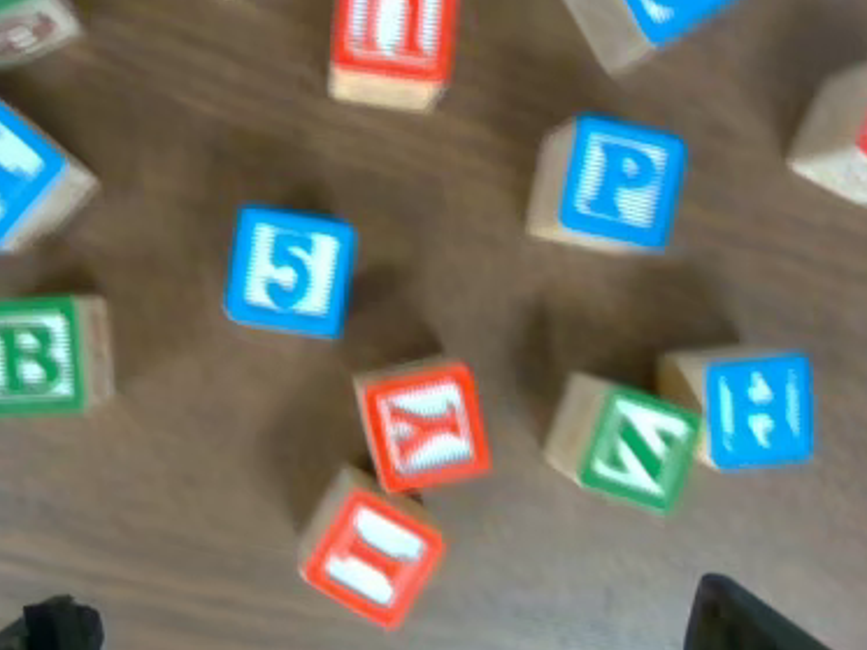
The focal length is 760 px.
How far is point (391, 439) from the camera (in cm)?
20.7
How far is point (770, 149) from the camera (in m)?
0.236
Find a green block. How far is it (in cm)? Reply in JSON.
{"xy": [642, 444], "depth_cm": 21.2}
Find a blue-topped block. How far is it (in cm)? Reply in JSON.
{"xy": [291, 247], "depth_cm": 19.9}
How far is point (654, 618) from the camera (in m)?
0.250
